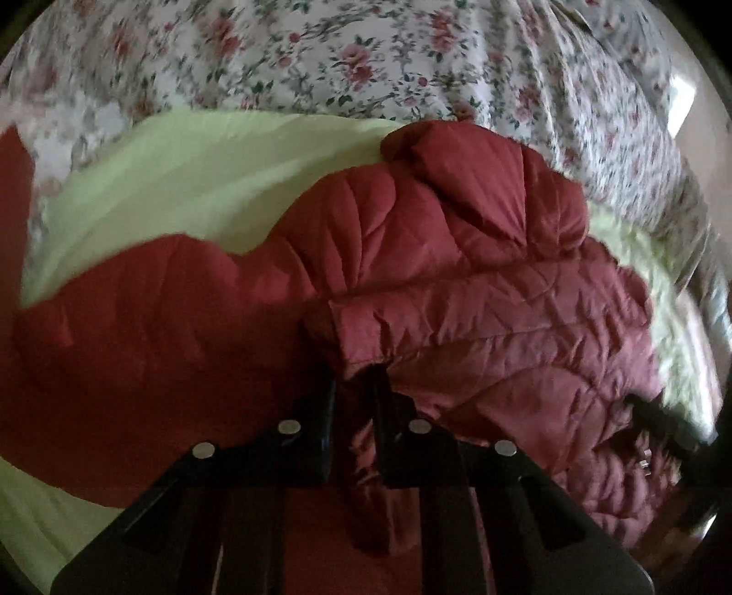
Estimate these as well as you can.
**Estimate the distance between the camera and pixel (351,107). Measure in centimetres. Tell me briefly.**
26.9 cm.

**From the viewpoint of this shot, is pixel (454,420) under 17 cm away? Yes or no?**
yes

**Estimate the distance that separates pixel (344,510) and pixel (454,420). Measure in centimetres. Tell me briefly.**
Roughly 7.2 cm in a straight line.

